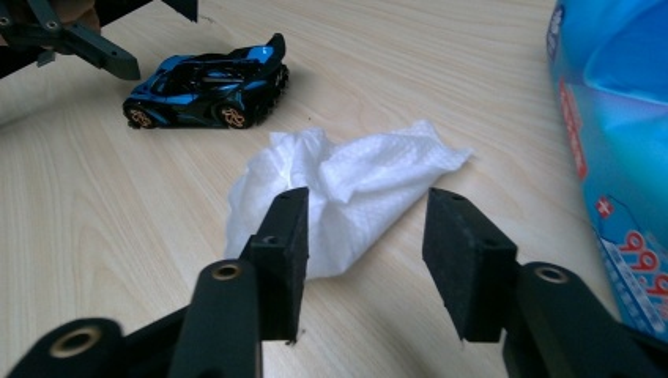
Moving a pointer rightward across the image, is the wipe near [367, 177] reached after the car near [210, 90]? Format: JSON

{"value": "yes"}

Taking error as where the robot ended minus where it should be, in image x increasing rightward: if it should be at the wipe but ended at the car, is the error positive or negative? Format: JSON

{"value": "negative"}

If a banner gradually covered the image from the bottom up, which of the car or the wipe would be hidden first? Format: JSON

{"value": "the wipe"}

